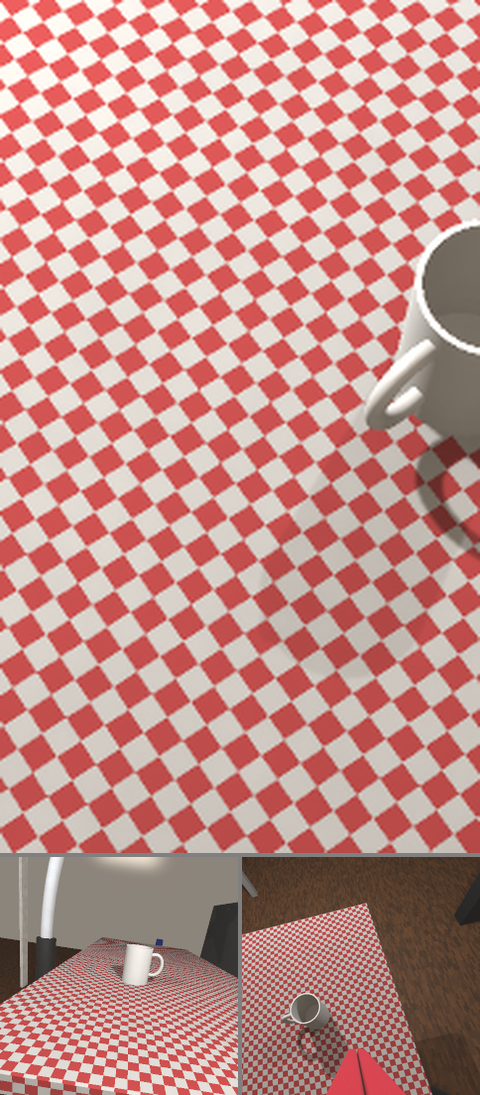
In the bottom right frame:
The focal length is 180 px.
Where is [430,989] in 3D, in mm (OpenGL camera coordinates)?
(496, -96, -1313)

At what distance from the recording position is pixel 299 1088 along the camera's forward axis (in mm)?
405

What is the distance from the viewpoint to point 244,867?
6.746 ft

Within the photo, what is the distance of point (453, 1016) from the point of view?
122.9cm

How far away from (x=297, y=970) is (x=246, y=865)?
7.825 ft

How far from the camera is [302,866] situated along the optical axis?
1.98 metres

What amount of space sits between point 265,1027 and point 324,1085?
21.9 centimetres

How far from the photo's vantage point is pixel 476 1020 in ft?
3.98

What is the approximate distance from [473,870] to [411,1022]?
1.58 meters

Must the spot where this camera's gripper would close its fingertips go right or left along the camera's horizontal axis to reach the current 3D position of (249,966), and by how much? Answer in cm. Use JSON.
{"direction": "left", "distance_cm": 36.0}

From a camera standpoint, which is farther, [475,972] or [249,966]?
[475,972]

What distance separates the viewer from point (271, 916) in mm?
1702

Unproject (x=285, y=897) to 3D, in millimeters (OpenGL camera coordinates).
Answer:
(-800, 824, -1794)

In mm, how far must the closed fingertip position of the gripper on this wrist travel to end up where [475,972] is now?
1484

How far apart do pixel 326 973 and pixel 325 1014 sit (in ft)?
0.46

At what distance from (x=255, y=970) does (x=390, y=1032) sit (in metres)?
0.45

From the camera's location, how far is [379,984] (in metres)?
0.50

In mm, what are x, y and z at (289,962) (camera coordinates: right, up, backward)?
(-229, 44, -545)

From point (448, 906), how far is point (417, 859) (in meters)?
0.68

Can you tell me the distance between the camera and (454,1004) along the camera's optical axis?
126.0 cm

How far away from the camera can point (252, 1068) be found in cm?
42.5
